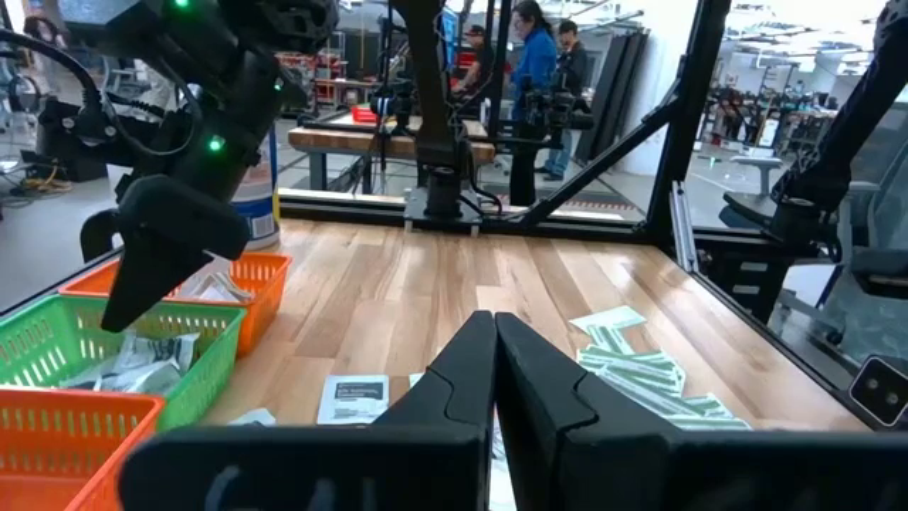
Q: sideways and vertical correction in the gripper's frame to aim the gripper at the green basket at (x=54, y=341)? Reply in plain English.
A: To center the green basket at (x=54, y=341) on the tool axis, the gripper moves 32.6 centimeters left and 12.5 centimeters down.
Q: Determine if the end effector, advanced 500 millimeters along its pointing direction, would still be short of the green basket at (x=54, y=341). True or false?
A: false
